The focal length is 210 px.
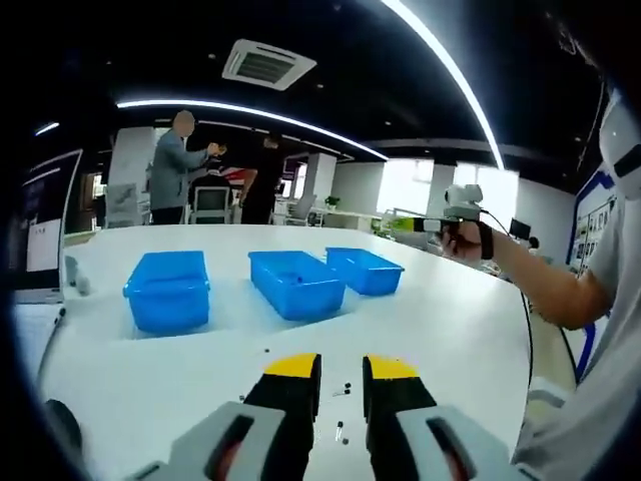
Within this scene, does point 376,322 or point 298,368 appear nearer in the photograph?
point 298,368

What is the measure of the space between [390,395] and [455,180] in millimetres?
5202

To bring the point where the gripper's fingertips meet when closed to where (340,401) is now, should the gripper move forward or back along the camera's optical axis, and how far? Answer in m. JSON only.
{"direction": "forward", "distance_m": 0.040}

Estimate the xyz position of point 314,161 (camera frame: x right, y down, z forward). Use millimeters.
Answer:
(-524, -2493, 4934)

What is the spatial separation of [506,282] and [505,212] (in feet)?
13.141

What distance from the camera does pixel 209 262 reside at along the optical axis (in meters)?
0.435

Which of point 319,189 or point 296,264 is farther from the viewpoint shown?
point 319,189

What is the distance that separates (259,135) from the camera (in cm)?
423.2

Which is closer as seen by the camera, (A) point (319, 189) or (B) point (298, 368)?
(B) point (298, 368)

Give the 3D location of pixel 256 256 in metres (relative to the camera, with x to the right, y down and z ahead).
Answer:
(-0.150, -0.008, 0.384)

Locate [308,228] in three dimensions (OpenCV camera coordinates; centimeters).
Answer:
(-15.1, -17.6, 118.0)

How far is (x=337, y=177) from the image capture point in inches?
212.32

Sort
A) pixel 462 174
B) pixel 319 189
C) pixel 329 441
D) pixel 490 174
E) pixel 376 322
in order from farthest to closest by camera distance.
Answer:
pixel 319 189 → pixel 462 174 → pixel 490 174 → pixel 376 322 → pixel 329 441

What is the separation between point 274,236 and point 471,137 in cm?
394.7

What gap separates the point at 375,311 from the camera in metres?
0.355

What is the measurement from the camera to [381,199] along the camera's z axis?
5103 millimetres

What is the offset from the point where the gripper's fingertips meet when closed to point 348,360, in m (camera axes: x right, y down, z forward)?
(0.017, 0.065, 0.100)

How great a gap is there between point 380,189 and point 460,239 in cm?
502.1

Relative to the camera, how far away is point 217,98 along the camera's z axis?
227.8cm

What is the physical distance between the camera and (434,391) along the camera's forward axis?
18.0 cm

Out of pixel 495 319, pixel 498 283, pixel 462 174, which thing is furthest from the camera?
pixel 462 174

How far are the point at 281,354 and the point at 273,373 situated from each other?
0.149m

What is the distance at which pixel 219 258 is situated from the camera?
1.556 feet

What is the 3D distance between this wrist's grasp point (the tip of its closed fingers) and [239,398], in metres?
0.109

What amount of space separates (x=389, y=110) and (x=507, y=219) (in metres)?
3.261

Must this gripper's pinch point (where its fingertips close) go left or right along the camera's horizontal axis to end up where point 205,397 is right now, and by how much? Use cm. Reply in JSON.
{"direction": "left", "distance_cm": 11.1}

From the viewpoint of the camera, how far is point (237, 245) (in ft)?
2.030
